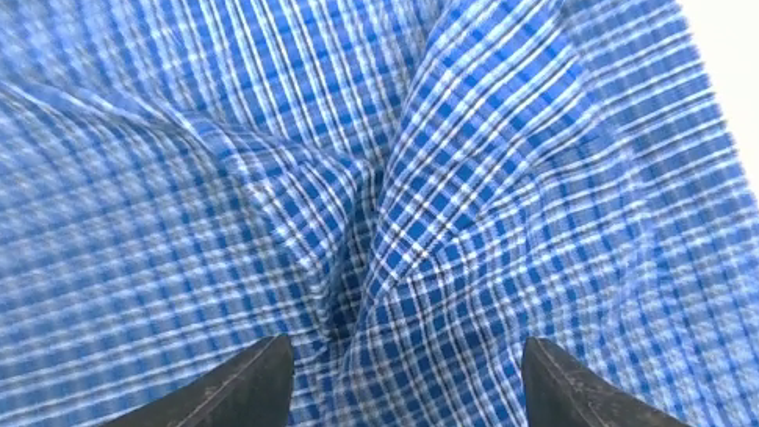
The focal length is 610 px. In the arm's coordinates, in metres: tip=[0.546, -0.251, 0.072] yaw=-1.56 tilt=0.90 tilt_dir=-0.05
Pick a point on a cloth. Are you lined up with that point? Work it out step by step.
Cloth: at (410, 133)
Where the gripper would land if it went straight down: (401, 338)
Gap right in the image ≈ 0.003 m
Gap up in the image ≈ 0.060 m
Image right, in the arm's axes = (cos(yaw), sin(yaw)) = (cos(-1.56), sin(-1.56)) = (0.011, -1.000)
Image up, in the arm's axes = (-sin(yaw), cos(yaw)) = (1.000, 0.011)
Move = gap right × image right + gap up × image up = 0.003 × (0.011, -1.000) + 0.060 × (1.000, 0.011) = (0.060, -0.002) m
Goal = tip + move = (0.546, -0.251) + (0.060, -0.002) = (0.606, -0.253) m
Distance to move = √(0.060² + (-0.002)²) = 0.060 m
Lined up (within 0.02 m)? 0.060 ≥ 0.02, so no
